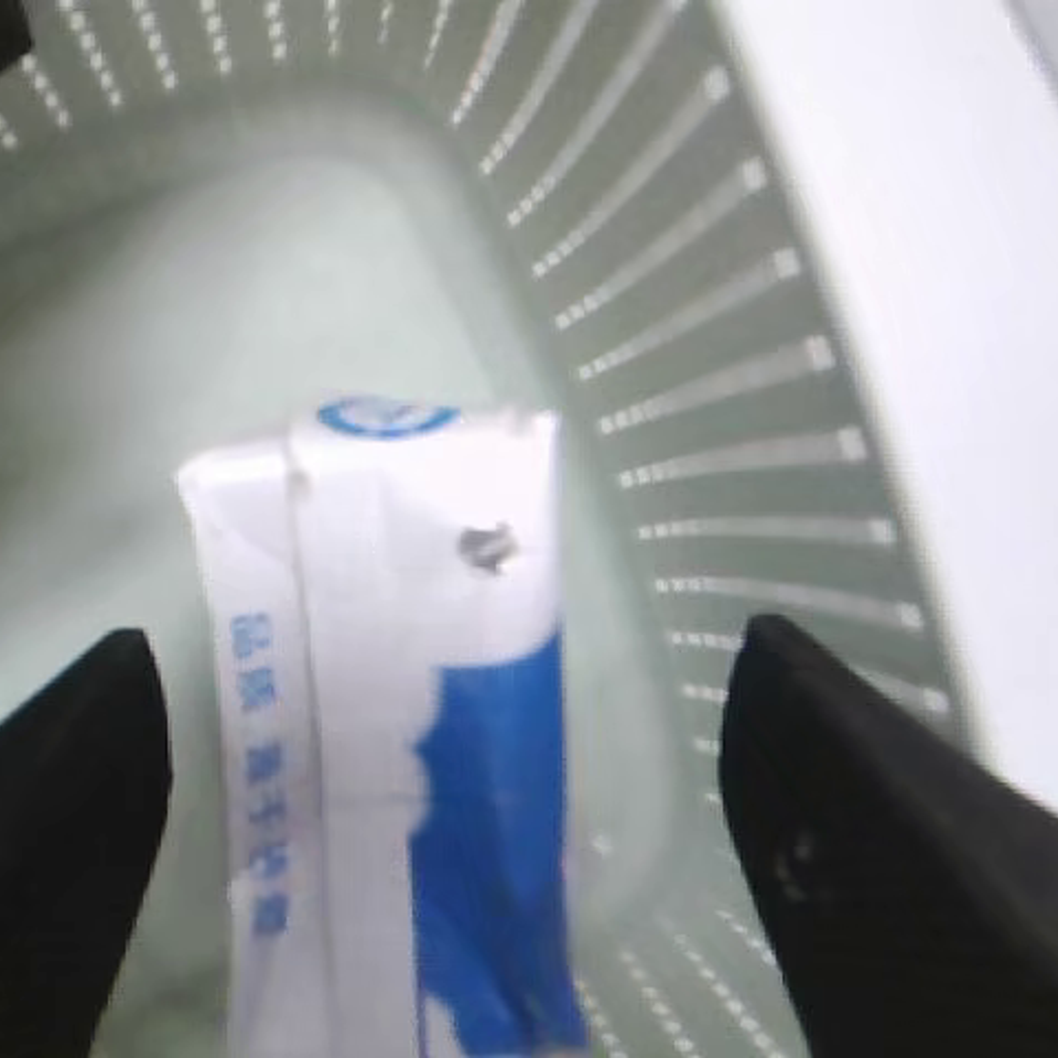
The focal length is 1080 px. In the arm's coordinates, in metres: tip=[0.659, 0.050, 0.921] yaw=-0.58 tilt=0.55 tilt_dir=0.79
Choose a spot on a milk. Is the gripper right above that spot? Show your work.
Milk: pixel (384, 664)
Going straight down, the gripper lands at: (454, 715)
Error right in the picture ≈ -0.009 m
Error up in the picture ≈ 0.006 m
Picture right, in the arm's axes = (cos(yaw), sin(yaw)) = (cos(-0.58), sin(-0.58)) = (0.836, -0.548)
Picture up, in the arm's axes = (-sin(yaw), cos(yaw)) = (0.548, 0.836)
Move = error right × picture right + error up × picture up = -0.009 × (0.836, -0.548) + 0.006 × (0.548, 0.836) = (-0.004, 0.010) m
New position = tip + move = (0.659, 0.050) + (-0.004, 0.010) = (0.655, 0.060) m
Distance to move = √((-0.004)² + 0.010²) = 0.011 m
Lined up (within 0.02 m)? 0.011 < 0.02, so yes
